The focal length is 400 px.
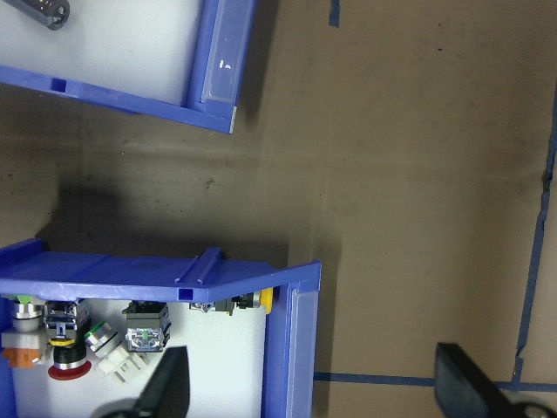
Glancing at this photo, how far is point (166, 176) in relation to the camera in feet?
1.386

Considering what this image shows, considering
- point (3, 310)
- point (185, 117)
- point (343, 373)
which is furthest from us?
point (343, 373)

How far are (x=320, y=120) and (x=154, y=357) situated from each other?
11.73 inches

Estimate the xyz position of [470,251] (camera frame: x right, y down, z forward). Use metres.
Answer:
(0.207, 0.046, 0.433)

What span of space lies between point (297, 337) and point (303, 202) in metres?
0.137

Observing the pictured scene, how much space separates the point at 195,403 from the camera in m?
0.439

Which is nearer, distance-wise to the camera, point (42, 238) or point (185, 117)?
point (185, 117)

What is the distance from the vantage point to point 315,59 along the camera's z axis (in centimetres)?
40.7

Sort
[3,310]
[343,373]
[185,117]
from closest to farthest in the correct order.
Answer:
[185,117], [3,310], [343,373]

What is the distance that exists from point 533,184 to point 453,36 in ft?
0.577

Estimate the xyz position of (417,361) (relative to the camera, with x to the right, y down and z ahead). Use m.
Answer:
(0.155, 0.171, 0.450)

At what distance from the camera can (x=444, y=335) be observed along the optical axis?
17.55 inches

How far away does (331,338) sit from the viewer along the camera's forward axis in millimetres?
446

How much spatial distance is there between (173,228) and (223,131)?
0.432 ft

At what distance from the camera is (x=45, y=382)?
43.1 cm

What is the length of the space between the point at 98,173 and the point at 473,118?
39.4cm

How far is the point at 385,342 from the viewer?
0.447m

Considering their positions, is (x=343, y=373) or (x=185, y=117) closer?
(x=185, y=117)

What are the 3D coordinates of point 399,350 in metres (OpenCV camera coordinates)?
(0.135, 0.157, 0.448)

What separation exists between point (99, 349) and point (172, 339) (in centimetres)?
7.4

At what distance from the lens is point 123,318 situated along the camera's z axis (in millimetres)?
408

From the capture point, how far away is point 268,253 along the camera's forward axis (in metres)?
0.433
